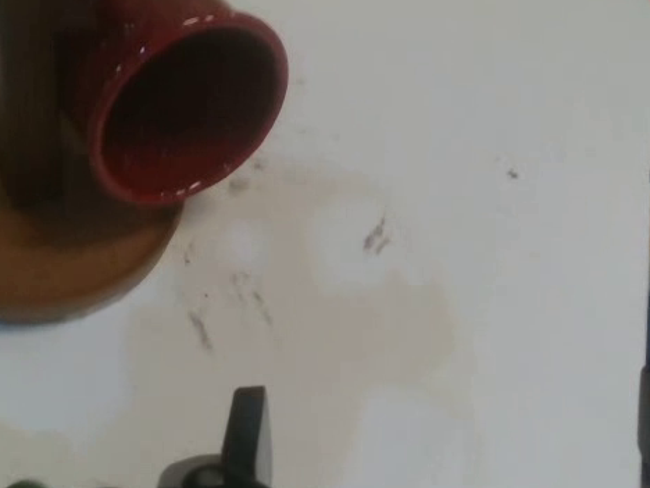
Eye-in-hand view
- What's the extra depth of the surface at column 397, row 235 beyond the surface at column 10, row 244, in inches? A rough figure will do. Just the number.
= 3
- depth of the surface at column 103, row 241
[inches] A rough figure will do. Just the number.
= 16
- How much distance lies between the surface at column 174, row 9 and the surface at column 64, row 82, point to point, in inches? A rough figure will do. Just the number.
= 2
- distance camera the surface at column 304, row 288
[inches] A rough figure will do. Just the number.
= 17
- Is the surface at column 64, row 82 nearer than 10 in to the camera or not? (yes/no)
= no
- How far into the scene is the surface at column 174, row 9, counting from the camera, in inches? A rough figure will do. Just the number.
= 13
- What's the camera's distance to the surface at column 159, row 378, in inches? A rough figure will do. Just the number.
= 15
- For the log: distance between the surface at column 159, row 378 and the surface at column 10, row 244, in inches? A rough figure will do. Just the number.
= 4
